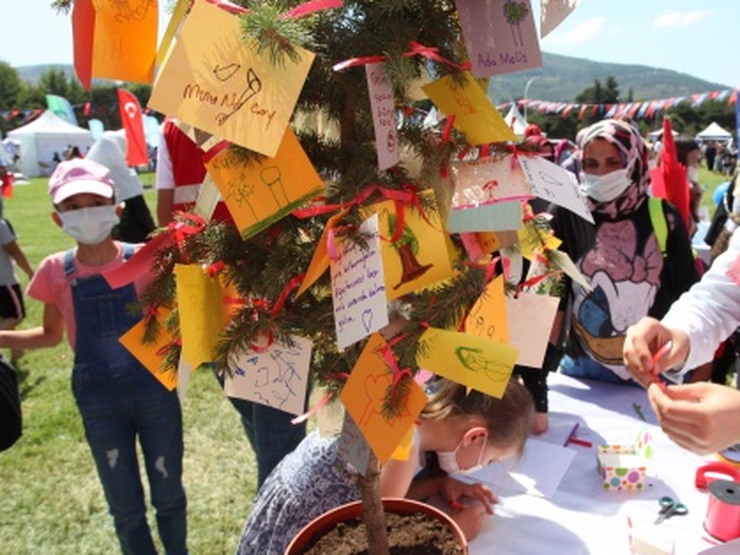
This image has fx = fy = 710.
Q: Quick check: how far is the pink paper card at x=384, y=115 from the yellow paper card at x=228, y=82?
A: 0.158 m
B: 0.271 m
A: A
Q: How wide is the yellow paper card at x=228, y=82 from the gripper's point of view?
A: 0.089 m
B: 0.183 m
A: A
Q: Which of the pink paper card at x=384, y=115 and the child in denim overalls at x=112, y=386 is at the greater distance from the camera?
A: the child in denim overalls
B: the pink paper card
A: A
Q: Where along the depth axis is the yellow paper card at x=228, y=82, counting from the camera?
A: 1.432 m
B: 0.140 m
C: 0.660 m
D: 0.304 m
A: C
